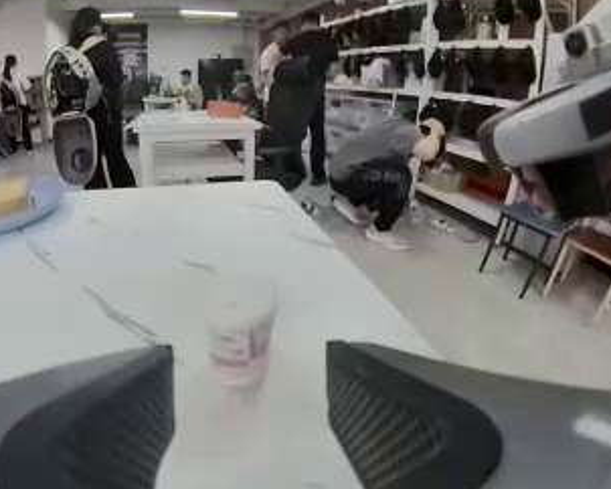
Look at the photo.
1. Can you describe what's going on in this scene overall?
A gripper with two dark ridged fingers reaches over a white marbled table in a busy indoor workspace. Several people are around the room, including one crouching near tall white shelves filled with dark items and another wearing a backpack. There is a second white table farther back, and a couple of stools stand on the right.
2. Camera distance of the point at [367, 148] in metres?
1.91 m
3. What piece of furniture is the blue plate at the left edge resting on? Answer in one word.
Table
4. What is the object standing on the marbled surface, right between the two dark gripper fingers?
A clear plastic cup
